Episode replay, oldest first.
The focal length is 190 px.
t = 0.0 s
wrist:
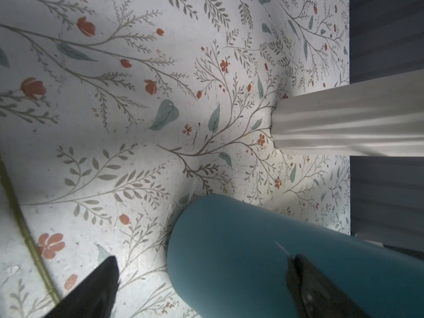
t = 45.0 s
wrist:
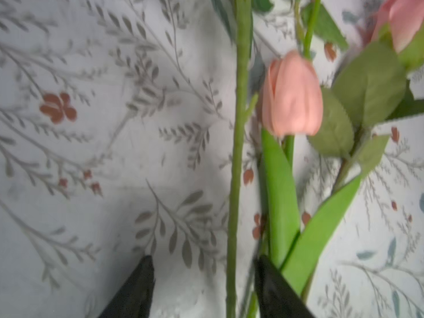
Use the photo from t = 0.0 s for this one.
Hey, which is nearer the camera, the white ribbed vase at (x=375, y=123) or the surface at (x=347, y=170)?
That's the white ribbed vase at (x=375, y=123).
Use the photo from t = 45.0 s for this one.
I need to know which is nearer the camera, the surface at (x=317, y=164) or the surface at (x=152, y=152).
The surface at (x=152, y=152).
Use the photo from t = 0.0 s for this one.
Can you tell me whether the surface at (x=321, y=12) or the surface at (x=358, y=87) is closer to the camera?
Pretty sure it's the surface at (x=358, y=87).
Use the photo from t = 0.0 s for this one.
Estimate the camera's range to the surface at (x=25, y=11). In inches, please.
The depth is 4 inches.
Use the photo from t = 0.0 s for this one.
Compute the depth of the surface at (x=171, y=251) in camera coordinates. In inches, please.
Its depth is about 7 inches.
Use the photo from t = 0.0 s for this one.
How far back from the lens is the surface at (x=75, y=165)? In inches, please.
Approximately 5 inches.
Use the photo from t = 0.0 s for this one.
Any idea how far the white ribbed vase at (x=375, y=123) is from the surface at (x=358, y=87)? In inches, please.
Roughly 2 inches.
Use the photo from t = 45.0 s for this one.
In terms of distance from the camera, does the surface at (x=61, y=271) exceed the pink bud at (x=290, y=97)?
Nope
